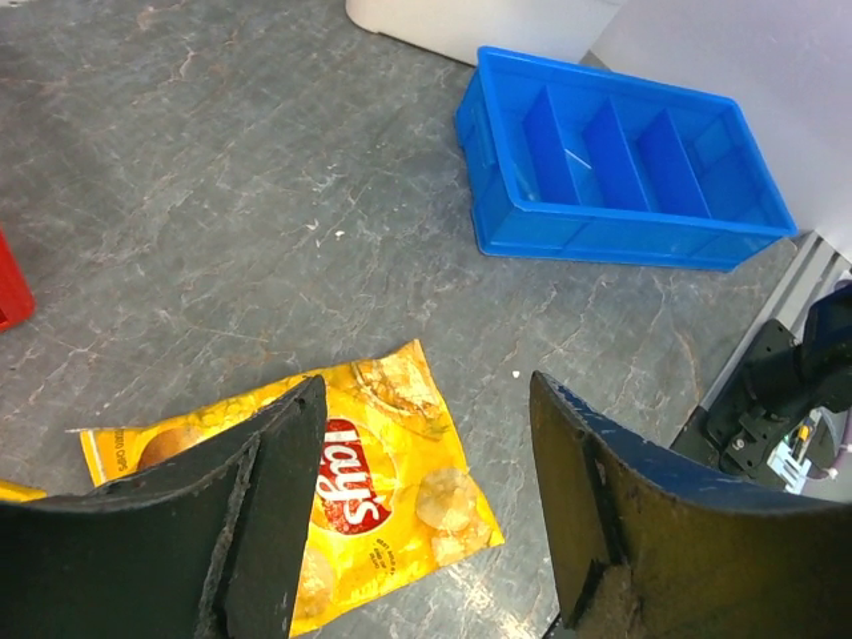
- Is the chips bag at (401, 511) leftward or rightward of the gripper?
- I'd say left.
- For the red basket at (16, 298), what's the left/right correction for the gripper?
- From here, 0.264 meters to the left.
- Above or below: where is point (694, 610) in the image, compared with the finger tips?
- In the image, point (694, 610) is below the finger tips.
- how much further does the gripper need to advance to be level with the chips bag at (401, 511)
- 0.056 meters from the fingertips.
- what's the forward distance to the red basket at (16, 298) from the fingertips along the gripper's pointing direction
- Something like 0.144 meters.
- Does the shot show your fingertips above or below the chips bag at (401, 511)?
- In the shot, the fingertips are above the chips bag at (401, 511).
